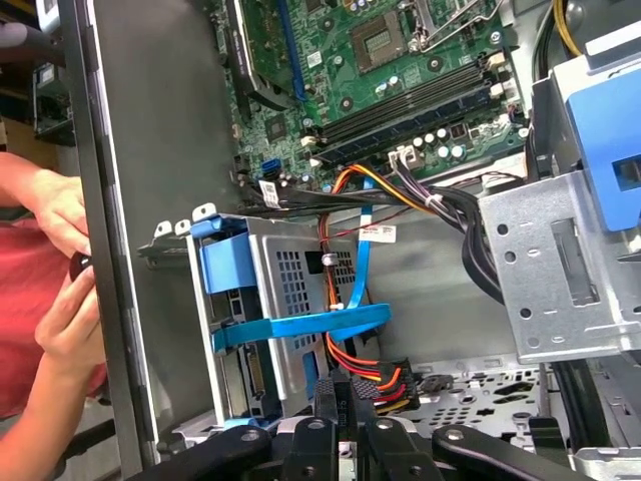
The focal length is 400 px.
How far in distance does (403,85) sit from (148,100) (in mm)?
192

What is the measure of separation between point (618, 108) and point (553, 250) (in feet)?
0.153

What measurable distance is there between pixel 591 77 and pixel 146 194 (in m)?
0.247

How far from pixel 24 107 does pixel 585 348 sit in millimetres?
2572

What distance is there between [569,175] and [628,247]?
0.094 feet

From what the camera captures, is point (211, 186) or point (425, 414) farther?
point (211, 186)

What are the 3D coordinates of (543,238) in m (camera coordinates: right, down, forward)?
(0.077, -0.002, 0.135)

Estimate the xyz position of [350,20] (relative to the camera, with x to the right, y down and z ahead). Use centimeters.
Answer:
(2.7, -18.8, 33.1)

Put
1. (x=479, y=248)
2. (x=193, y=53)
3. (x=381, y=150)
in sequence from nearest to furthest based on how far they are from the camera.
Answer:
(x=479, y=248) → (x=381, y=150) → (x=193, y=53)

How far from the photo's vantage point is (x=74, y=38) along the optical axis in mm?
253

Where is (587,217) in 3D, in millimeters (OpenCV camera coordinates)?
(88, -9, 129)

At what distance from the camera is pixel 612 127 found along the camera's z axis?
0.392 feet

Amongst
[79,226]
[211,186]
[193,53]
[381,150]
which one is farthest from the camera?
[79,226]

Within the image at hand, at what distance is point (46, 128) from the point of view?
183.8cm

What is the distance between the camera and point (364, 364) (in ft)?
0.803

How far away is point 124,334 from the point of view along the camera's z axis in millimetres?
227

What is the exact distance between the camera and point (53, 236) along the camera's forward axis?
0.479 metres

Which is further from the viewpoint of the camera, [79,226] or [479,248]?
[79,226]

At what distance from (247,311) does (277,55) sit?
0.226 metres

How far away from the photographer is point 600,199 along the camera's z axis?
0.396ft

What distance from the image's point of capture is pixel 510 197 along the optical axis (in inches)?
5.51

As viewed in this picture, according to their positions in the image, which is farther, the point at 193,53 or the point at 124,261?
the point at 193,53

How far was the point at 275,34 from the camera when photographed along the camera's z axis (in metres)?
0.335
